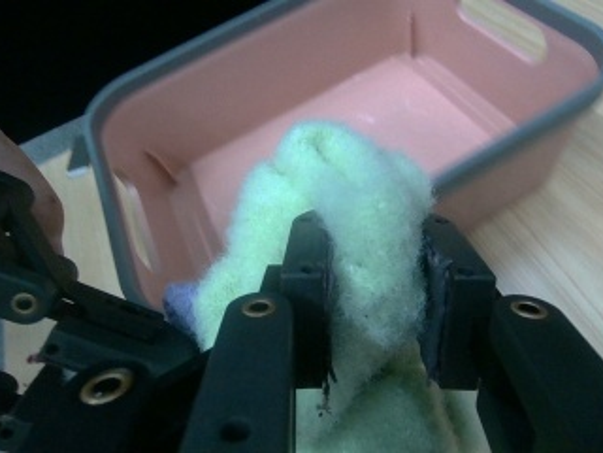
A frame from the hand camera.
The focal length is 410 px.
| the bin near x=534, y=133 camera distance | 181 millimetres |
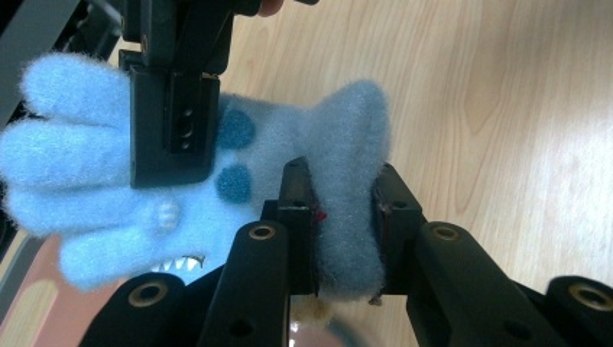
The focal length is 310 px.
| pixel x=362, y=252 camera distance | 75 millimetres |
